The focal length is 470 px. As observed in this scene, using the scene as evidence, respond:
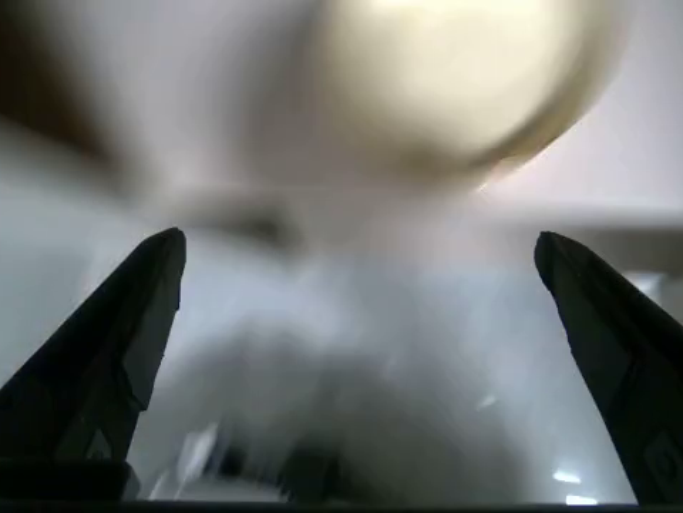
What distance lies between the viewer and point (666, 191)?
23.8 centimetres

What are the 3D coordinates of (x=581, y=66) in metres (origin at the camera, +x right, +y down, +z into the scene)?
(0.133, -0.105, 0.261)

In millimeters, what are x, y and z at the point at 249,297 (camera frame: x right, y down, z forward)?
(-142, 63, 727)

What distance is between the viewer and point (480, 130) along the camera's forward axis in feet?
0.900

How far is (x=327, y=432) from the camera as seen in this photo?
684 millimetres

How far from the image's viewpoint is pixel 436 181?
0.911 ft

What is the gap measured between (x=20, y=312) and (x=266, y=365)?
35.2 centimetres

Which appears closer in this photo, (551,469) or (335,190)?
(335,190)

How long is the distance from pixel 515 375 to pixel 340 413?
0.816 ft

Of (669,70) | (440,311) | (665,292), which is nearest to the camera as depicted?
(669,70)

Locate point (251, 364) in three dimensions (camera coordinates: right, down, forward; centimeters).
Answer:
(-14.0, 16.8, 72.7)

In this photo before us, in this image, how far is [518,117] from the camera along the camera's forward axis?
0.880ft

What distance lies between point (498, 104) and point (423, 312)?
1.349ft

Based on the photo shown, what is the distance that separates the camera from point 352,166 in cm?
29.3

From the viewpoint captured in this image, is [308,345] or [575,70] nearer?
[575,70]

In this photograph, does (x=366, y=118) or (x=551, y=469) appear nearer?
(x=366, y=118)

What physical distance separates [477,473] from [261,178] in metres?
0.515

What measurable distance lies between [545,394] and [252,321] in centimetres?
42.4

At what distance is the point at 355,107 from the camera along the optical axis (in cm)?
29.4

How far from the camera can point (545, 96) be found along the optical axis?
0.265 meters

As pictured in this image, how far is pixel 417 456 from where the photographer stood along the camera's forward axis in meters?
0.644

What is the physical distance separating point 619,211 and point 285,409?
0.578m

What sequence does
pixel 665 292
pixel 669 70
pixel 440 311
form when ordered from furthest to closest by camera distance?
1. pixel 440 311
2. pixel 665 292
3. pixel 669 70
